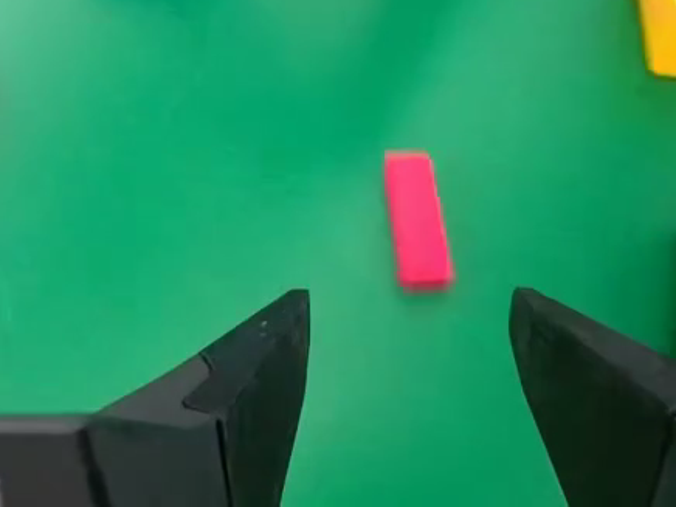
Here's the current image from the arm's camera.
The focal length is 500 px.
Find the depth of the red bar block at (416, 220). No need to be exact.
approximately 26 centimetres
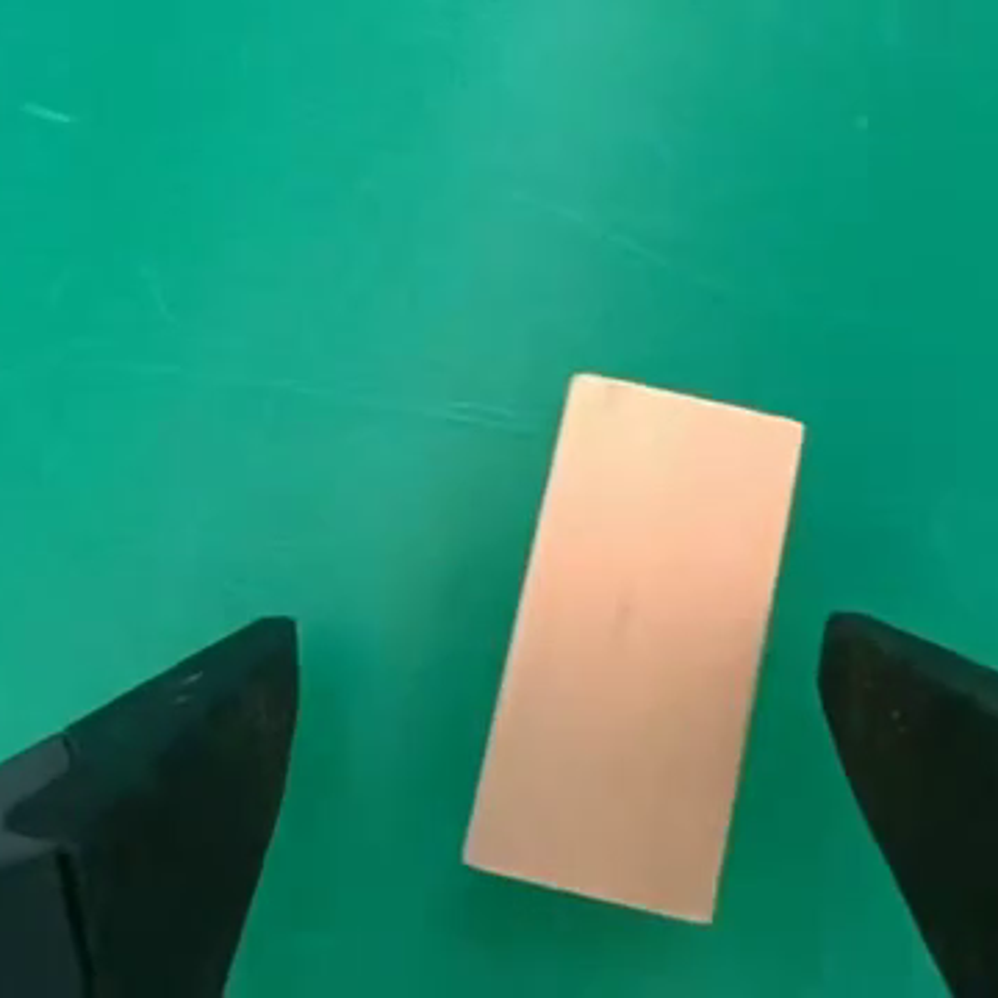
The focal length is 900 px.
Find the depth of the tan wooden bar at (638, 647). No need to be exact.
approximately 10 centimetres
